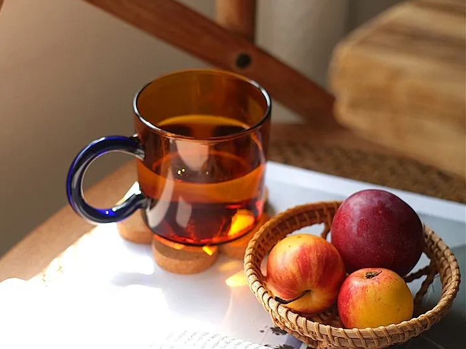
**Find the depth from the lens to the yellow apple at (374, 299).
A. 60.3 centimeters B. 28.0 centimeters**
A

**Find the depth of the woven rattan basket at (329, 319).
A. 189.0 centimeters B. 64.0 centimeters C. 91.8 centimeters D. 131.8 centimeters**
B

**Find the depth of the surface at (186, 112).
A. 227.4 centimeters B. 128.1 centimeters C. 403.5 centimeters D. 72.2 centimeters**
D

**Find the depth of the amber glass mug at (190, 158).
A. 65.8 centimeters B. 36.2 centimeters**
A

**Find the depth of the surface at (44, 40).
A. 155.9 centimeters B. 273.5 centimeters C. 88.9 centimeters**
C

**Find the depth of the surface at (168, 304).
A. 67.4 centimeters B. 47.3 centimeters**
A

